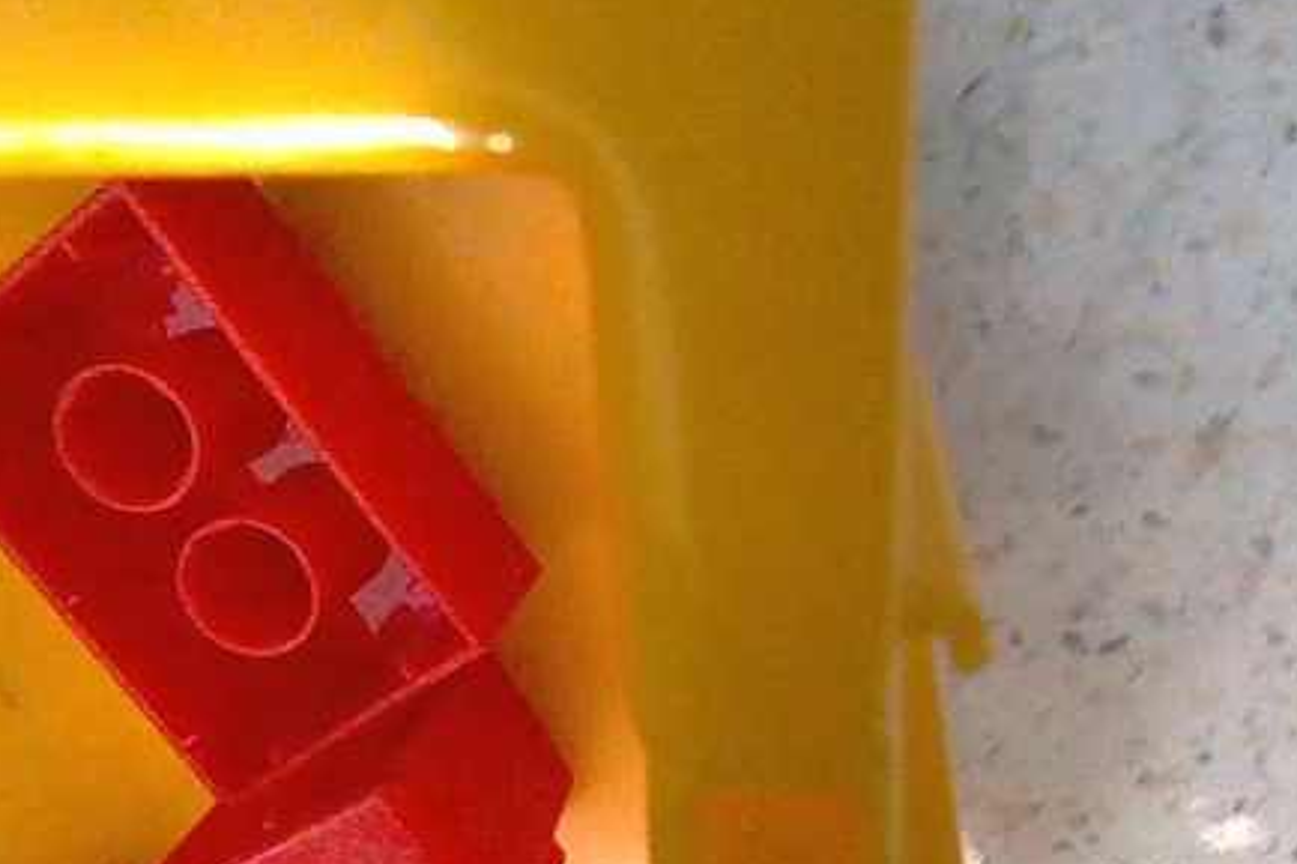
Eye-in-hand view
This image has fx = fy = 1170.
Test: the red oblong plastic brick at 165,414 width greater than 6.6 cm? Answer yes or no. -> no
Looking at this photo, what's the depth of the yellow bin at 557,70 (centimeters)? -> 3.7
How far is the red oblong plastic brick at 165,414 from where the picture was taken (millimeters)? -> 104
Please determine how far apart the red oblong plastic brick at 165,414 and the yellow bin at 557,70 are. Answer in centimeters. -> 8.1
